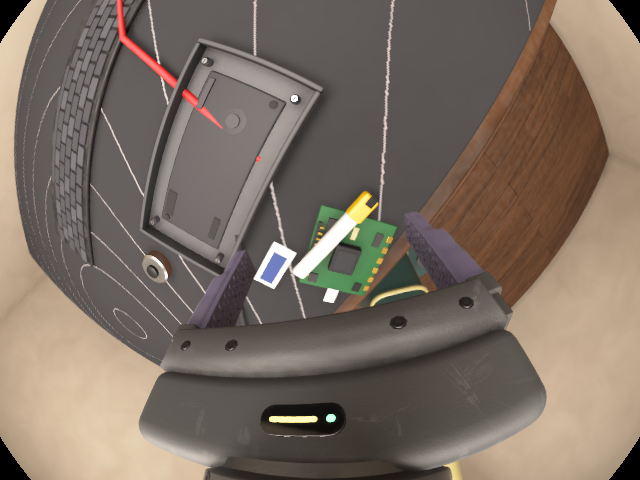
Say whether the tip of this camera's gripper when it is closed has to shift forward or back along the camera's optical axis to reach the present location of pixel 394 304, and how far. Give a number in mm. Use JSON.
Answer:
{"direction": "back", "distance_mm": 91}

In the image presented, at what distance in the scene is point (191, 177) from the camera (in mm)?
357

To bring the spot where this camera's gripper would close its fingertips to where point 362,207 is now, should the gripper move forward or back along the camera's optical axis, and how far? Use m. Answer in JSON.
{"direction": "forward", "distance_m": 0.219}

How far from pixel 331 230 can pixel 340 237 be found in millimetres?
21

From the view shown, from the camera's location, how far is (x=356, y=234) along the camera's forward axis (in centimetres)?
41.8

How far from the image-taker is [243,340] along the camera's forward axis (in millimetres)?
63

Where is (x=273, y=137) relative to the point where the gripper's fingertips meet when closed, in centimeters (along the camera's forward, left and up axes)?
(17.8, 7.8, 16.6)

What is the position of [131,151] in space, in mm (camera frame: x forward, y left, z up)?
(341, 405, 190)

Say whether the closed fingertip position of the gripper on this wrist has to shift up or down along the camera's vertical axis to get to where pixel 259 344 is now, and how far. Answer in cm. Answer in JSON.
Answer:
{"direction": "down", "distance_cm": 2.8}

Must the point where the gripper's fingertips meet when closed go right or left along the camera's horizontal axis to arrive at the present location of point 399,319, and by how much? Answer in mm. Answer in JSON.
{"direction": "right", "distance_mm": 18}

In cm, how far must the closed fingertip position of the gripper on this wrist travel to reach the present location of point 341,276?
32.6

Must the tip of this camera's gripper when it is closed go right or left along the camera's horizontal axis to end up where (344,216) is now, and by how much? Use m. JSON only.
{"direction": "right", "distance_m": 0.038}

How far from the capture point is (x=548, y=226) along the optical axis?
1.152m

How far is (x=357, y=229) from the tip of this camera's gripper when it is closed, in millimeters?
270

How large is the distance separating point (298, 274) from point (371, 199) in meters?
0.194

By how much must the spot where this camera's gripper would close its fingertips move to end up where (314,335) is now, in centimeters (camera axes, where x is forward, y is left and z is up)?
(-9.3, 0.5, -2.4)

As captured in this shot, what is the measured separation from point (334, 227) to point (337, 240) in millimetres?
25

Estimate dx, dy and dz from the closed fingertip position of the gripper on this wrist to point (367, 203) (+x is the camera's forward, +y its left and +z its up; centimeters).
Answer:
(21.3, -7.5, 6.3)

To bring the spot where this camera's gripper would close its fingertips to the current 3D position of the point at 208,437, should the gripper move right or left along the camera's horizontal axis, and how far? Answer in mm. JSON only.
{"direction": "left", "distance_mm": 30}

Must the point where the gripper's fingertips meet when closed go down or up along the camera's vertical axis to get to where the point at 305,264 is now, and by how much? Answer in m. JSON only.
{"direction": "down", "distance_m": 0.042}
